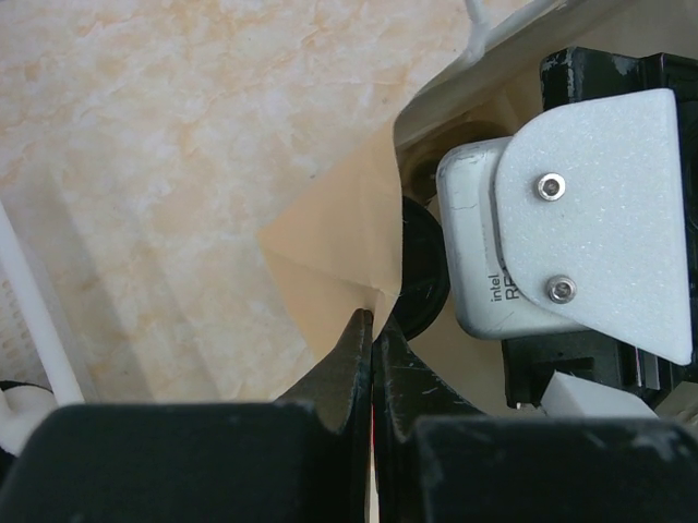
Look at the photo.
- The surface at (470, 254) or the surface at (104, 33): which one is nearer the camera?
- The surface at (470, 254).
- i need the depth for the surface at (173, 330)
- 0.397 m.
- Which of the surface at (266, 326) and the surface at (593, 226) is at the greater distance from the camera?
- The surface at (266, 326).
- If you measured straight from the surface at (104, 33) to the surface at (470, 254) with a ruler, what would you get?
- 0.504 m.
- Would you say the surface at (279, 78) or the surface at (39, 412) is farther from the camera?
- The surface at (279, 78).
- If I drew a straight line from the surface at (593, 226) to the surface at (266, 326), how long would it be?
- 0.333 m.
